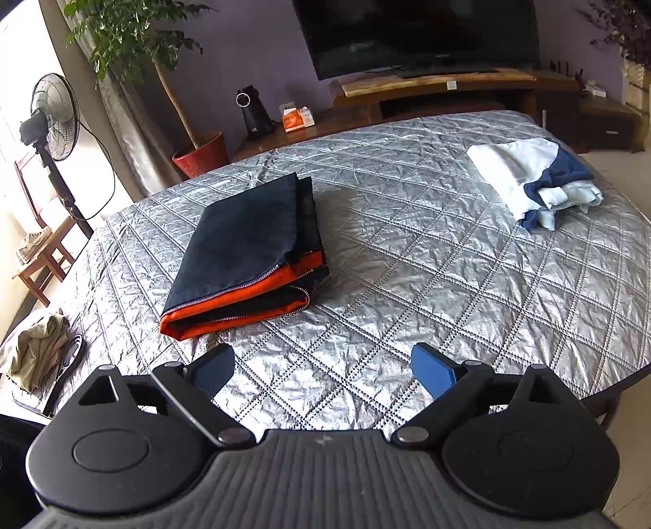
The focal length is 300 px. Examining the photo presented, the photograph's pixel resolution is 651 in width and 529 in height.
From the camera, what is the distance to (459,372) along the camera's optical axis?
0.10 metres

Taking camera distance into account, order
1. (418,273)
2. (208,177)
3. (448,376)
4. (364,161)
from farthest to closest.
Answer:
1. (208,177)
2. (364,161)
3. (418,273)
4. (448,376)

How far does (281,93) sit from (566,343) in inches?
59.64

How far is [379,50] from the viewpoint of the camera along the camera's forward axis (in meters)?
0.92

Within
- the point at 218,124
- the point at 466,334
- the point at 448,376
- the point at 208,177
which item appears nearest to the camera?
the point at 448,376

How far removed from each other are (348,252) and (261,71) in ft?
4.31

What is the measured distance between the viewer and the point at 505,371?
20.9 centimetres

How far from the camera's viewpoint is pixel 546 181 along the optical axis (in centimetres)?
28.5

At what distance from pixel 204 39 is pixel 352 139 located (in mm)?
1123

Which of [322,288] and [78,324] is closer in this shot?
[322,288]

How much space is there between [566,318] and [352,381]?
0.702 ft

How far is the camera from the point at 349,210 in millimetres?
422

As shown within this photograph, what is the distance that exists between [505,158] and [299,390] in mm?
410

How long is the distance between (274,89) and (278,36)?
11.19 inches

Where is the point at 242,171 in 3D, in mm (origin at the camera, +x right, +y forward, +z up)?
(-182, 640, 237)

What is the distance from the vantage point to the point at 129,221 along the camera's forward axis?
0.68 m

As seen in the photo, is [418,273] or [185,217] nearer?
[418,273]

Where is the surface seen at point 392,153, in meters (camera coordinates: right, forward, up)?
(0.129, 0.518, 0.227)

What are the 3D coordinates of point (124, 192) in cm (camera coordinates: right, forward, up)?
(-93.1, 116.2, 39.6)

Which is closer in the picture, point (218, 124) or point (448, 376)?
point (448, 376)

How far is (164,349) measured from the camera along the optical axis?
33.2 centimetres

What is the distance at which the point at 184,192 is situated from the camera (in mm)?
681

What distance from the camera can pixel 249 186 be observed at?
1.886ft
